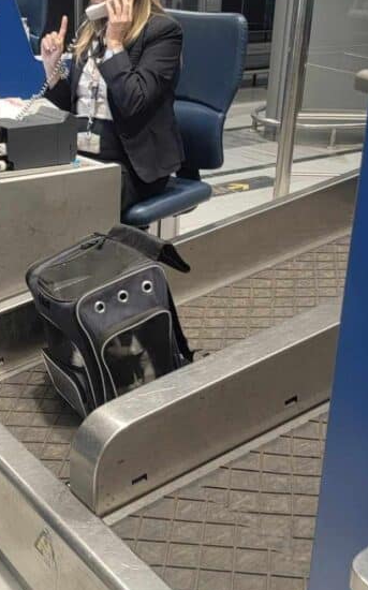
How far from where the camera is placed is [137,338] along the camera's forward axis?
1840 mm

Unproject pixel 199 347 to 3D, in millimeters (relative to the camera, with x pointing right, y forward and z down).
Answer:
(44, 2279, 151)

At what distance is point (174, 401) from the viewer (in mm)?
1692

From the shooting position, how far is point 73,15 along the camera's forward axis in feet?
23.9

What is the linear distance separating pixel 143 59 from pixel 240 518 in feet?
4.78

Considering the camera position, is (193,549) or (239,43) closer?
(193,549)

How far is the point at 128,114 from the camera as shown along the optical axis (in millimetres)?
2401

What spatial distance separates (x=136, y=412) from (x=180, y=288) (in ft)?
3.17

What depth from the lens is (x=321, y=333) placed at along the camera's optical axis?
6.37 ft

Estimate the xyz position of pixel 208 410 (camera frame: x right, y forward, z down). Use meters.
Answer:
(0.06, 1.78, 0.26)

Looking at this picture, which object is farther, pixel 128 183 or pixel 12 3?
pixel 12 3

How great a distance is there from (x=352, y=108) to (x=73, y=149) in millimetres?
3969

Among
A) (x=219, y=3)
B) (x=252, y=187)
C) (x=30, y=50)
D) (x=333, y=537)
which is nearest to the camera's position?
(x=333, y=537)

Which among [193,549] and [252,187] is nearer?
[193,549]

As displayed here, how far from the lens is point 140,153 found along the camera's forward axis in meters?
2.51

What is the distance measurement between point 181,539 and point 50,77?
5.92 feet

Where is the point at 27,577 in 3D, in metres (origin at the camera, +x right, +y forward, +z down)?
(-0.35, 1.74, 0.62)

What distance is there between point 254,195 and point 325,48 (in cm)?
178

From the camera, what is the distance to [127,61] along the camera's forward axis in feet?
7.79

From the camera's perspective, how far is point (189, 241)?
2507 millimetres

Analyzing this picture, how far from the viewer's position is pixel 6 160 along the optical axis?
2.21 m

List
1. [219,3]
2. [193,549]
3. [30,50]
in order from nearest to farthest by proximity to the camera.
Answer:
[193,549] < [30,50] < [219,3]

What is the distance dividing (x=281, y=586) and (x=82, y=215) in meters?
1.24
